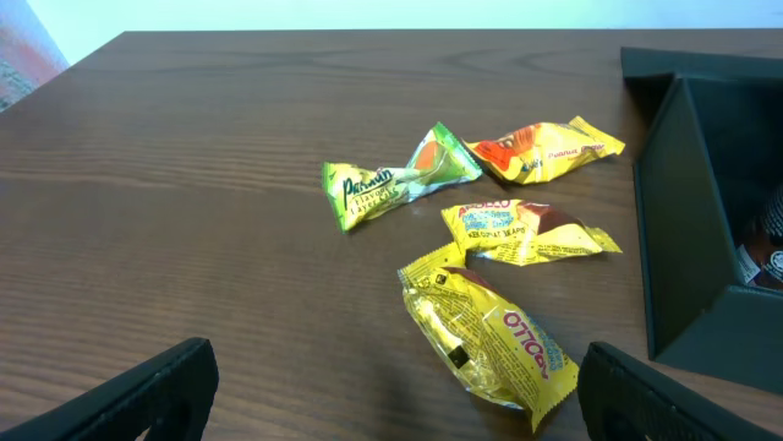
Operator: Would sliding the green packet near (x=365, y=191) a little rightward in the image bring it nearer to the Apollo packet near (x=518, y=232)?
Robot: Yes
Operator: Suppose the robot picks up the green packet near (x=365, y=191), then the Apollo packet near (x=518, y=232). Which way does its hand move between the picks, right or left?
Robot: Right
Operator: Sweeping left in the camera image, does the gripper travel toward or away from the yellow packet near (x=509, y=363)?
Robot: Away from
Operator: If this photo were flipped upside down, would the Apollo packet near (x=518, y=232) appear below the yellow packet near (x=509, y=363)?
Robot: Yes
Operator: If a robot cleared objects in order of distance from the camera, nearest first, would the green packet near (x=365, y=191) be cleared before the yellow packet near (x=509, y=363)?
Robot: No
